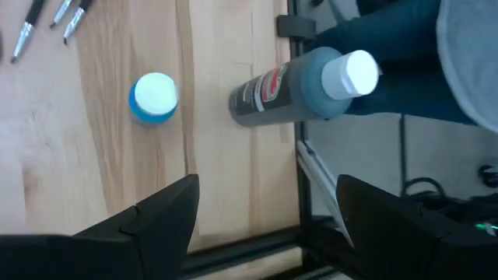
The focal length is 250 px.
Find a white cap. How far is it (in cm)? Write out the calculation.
Position in the image: (350, 75)
Edge pixels: (342, 57), (358, 95)
Size in pixels = √((358 - 342)² + (95 - 57)²) = 41 px
True size ≈ 2.5 cm
Depth = focal length × true size / size in pixels = 250 × 2.5 / 41 = 15.2 cm
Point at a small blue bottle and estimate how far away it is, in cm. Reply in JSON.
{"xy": [154, 98], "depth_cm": 15.8}
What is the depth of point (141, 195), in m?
0.24
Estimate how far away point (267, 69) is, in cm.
30.9
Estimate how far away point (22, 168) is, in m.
0.20
